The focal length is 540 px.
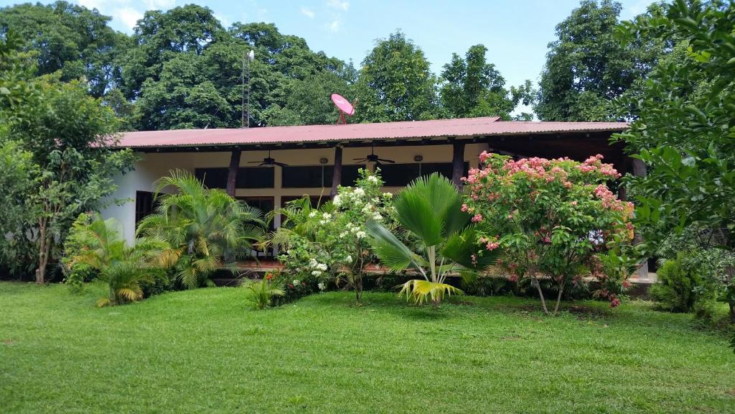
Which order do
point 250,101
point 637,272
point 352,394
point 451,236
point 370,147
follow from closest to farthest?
point 352,394, point 451,236, point 637,272, point 370,147, point 250,101

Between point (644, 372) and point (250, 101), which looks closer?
point (644, 372)

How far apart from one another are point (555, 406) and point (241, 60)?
27593mm

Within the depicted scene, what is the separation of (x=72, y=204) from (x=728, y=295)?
12.8m

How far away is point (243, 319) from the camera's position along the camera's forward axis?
8.16 metres

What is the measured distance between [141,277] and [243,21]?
27148mm

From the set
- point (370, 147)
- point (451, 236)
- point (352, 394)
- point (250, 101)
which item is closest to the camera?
point (352, 394)

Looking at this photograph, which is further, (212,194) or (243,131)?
(243,131)

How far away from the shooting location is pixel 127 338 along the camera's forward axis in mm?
6855

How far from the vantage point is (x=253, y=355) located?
19.5ft

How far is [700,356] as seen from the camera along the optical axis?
20.0 ft

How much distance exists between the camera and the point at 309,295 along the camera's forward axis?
414 inches

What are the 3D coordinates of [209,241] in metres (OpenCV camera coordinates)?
(-3.39, 0.73, 11.63)

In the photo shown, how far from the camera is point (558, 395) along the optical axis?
467 centimetres

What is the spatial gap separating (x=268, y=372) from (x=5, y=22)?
34.5 metres

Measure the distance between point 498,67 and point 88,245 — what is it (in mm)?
18163

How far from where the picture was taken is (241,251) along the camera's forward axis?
12.1 meters

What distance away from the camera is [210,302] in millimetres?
9570

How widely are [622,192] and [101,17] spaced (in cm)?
3246

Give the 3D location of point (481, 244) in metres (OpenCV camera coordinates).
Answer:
(1.79, 0.58, 8.57)

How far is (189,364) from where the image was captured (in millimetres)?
5566

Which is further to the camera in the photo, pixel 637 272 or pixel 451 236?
pixel 637 272

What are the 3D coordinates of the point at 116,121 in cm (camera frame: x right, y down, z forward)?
(-607, -206, 1316)
